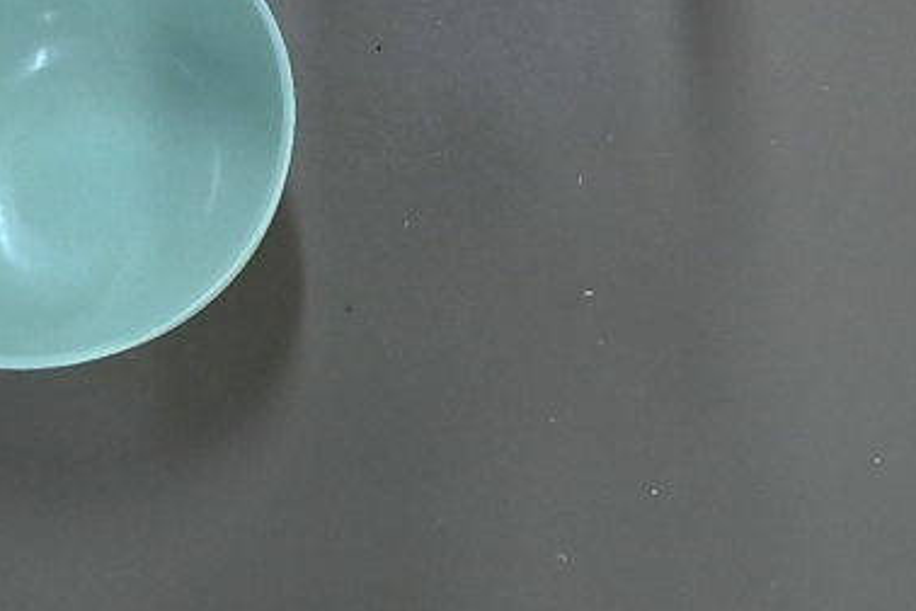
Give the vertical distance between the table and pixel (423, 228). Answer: approximately 0.000 m
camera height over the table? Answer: approximately 0.345 m
